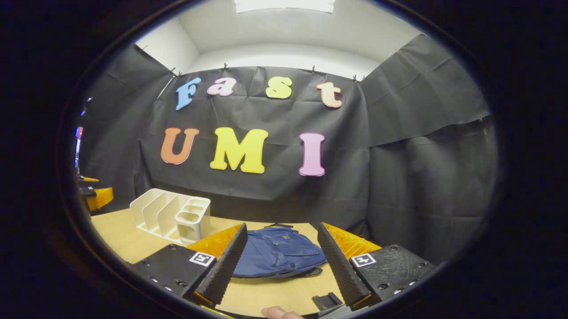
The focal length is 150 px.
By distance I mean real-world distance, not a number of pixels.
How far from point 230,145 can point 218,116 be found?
0.267 meters

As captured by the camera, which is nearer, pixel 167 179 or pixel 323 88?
pixel 167 179

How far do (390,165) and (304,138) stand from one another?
0.545 metres

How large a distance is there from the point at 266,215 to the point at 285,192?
0.195m

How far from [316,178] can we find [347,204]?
282 millimetres

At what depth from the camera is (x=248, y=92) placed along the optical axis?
916mm

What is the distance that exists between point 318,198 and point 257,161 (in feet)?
1.481

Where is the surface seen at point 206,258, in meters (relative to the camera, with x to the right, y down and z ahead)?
(-0.042, 0.054, 0.059)

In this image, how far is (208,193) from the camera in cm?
80.4

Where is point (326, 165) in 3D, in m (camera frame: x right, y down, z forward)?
(0.273, -0.054, 0.858)

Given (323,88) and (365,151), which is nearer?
(365,151)

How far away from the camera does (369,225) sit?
2.422ft

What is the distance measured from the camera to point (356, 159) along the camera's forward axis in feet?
2.747

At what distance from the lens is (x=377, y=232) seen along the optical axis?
65.5 cm

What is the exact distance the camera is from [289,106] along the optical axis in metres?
0.929

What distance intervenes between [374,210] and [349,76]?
1294 millimetres

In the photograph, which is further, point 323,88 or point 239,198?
point 323,88

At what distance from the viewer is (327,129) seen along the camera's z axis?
34.11 inches

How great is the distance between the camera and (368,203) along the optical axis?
793 millimetres

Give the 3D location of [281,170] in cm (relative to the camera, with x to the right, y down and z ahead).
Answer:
(-0.1, -1.7, 85.0)

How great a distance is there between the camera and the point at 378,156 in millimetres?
731
